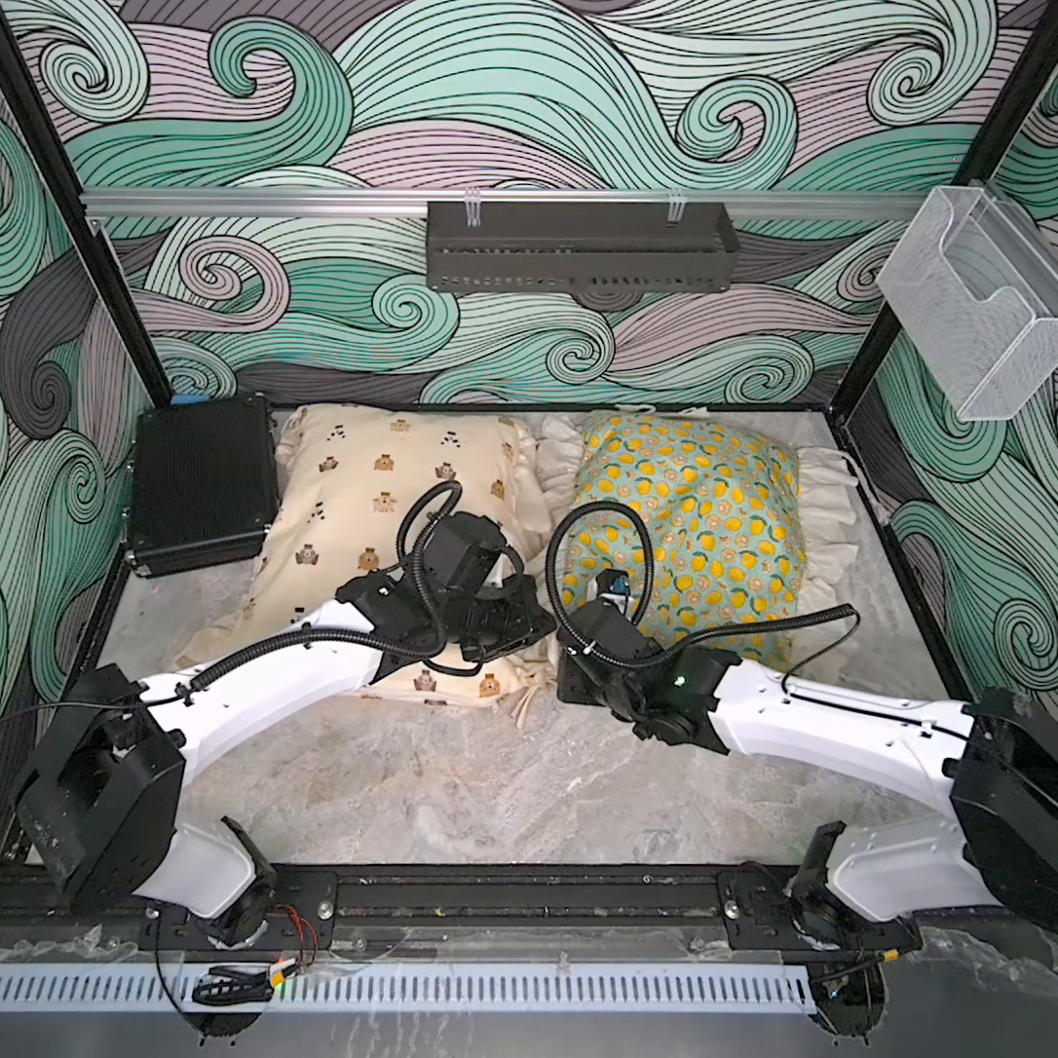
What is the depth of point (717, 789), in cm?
83.4
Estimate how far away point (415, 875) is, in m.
0.78
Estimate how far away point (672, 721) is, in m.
0.60
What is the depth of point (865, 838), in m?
0.62
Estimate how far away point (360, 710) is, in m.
0.90
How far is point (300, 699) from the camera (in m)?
0.52
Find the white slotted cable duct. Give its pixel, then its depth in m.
(772, 984), 0.709 m
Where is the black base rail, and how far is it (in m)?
(305, 912), 0.740 m
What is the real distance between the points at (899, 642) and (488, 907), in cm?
63.8
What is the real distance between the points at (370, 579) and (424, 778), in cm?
34.9
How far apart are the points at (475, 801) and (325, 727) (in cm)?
20.6
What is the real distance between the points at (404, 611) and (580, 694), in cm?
26.4
